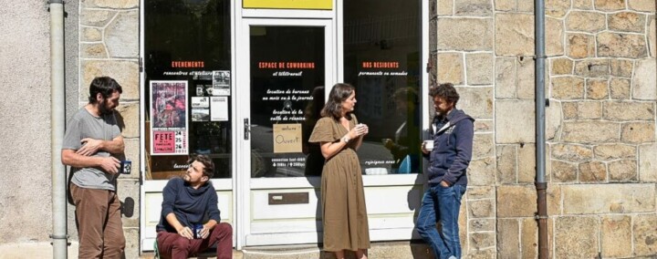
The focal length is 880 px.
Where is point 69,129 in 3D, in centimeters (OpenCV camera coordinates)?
(-199, 0, 682)

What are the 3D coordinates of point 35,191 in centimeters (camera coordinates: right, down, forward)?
(-242, 51, 729)

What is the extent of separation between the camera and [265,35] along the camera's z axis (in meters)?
8.12

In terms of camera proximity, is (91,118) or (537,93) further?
(537,93)

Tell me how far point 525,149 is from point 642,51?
160cm

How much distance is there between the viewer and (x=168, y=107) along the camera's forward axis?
7.84 metres

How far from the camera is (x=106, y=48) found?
7.43 metres

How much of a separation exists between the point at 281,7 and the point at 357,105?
3.79ft

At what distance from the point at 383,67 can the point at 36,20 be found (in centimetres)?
315

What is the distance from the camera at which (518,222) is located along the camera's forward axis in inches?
326

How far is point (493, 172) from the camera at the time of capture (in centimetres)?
821

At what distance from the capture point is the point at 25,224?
728cm

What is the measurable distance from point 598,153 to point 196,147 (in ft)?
12.6

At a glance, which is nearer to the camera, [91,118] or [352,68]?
[91,118]

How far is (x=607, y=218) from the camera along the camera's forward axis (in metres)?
8.53

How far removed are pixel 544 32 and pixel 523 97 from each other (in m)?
0.64

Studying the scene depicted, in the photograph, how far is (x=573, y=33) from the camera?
27.7 ft

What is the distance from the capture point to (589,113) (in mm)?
8500

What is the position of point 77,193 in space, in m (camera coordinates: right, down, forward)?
(-1.95, 0.50, 6.88)

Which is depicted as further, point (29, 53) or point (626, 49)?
point (626, 49)

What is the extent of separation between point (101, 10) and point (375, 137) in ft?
9.02
